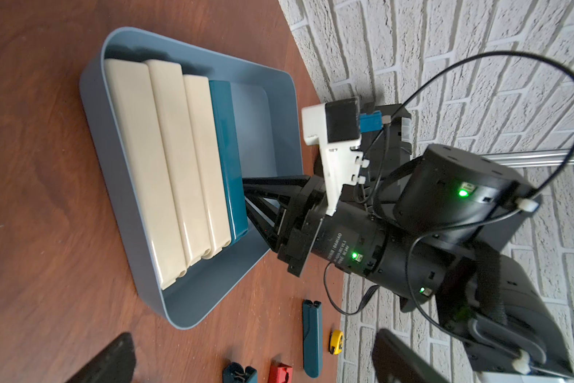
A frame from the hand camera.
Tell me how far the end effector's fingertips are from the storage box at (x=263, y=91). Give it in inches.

12.6

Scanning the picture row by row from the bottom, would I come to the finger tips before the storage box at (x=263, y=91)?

yes

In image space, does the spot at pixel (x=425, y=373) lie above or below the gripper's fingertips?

below

